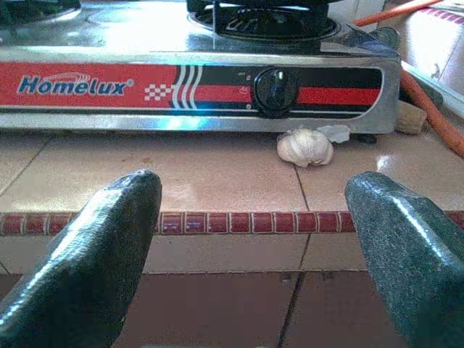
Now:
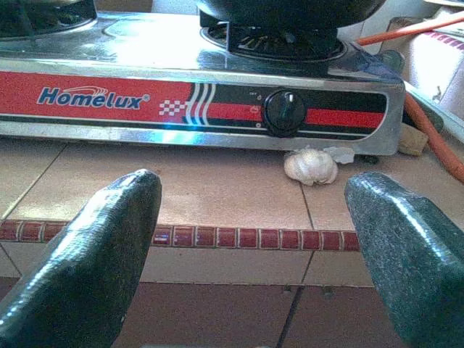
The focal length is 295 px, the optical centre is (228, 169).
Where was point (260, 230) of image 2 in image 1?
[253, 213]
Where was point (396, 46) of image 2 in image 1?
[392, 23]
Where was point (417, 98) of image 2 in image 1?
[415, 75]
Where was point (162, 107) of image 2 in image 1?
[148, 92]
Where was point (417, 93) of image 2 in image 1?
[415, 71]
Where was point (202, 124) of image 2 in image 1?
[190, 108]
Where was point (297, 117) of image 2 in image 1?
[288, 97]
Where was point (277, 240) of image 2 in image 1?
[271, 223]
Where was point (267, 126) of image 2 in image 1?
[257, 107]
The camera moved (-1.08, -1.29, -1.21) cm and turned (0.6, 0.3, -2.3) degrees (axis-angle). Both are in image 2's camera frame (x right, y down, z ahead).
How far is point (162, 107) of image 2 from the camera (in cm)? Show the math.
Same point in image 1: (148, 92)
Lens distortion: small
Without the rotation = (148, 92) rotated by (-0.6, -0.3, 2.3) degrees = (150, 92)
Shift in y = 92 - 107 = -15 px
Pixels from centre = 92 - 169 = -77 px
Depth = (focal length * move down - pixels from centre * move ahead) / shift = (295 * (-1.29) - (-77) * (-1.21)) / (-15) = (-380.55 - 93.17) / (-15) = -473.72 / (-15) = 31.6 cm
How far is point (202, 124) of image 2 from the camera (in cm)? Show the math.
Same point in image 1: (190, 108)
Lens distortion: small
Without the rotation = (190, 108) rotated by (-0.6, -0.3, 2.3) degrees = (191, 110)
Shift in y = 110 - 124 = -14 px
Pixels from centre = 110 - 169 = -59 px
Depth = (focal length * move down - pixels from centre * move ahead) / shift = (295 * (-1.29) - (-59) * (-1.21)) / (-14) = (-380.55 - 71.39) / (-14) = -451.94 / (-14) = 32.3 cm
